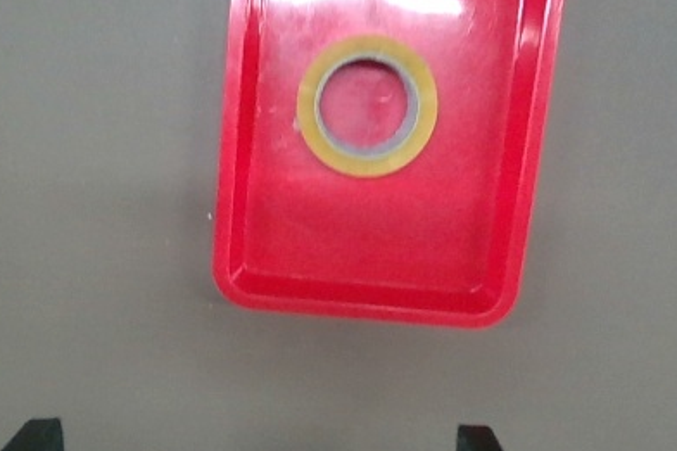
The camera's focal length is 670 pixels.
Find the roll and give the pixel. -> (366, 106)
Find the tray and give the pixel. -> (273, 247)
